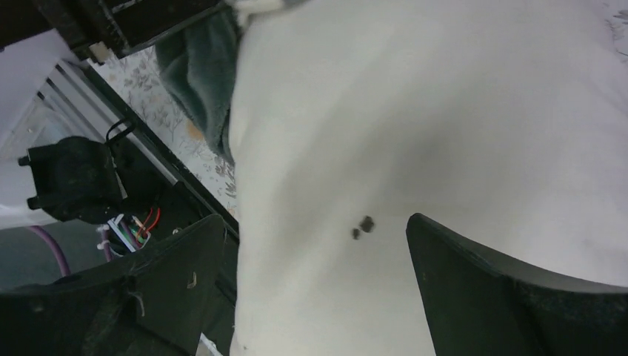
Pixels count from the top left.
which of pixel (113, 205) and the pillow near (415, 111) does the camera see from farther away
Depth comparison of pixel (113, 205) and the pillow near (415, 111): the farther is pixel (113, 205).
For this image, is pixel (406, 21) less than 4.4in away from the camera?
No
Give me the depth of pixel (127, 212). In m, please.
The z-distance from the camera to pixel (127, 212) is 0.42m.
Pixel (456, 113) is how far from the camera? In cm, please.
Relative to the camera, pixel (456, 113) sits at a depth of 18cm.
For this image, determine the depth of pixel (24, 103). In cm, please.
The range from the camera to pixel (24, 103) is 55cm.
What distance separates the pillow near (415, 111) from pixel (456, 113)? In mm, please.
Between the pillow near (415, 111) and pixel (456, 113), the distance is 24mm.
